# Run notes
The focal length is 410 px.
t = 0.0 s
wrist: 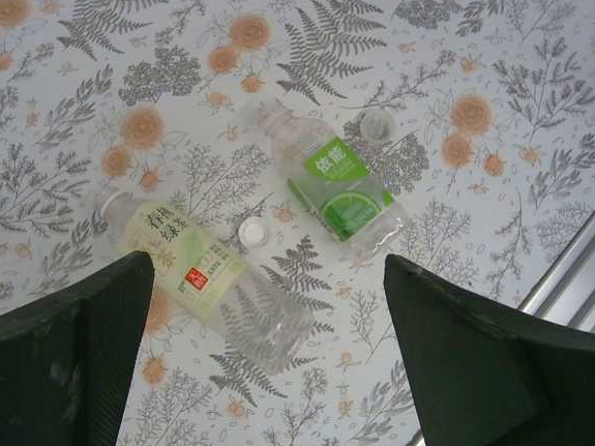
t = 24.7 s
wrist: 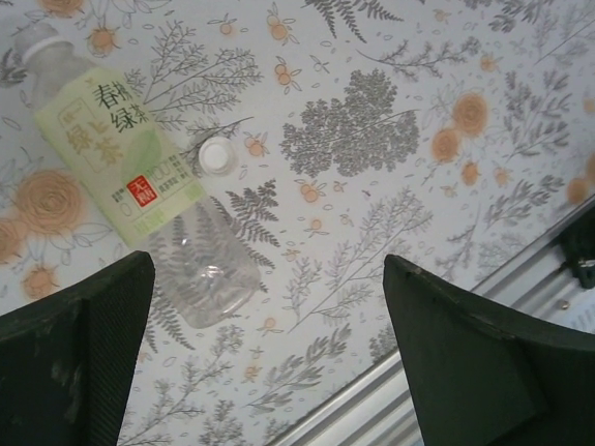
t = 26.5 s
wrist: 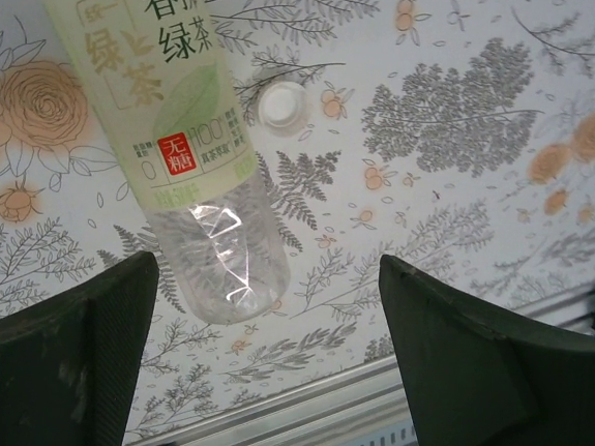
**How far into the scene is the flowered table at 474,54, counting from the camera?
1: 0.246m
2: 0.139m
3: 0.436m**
1

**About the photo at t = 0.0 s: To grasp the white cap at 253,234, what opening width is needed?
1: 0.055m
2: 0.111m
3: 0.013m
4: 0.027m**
4

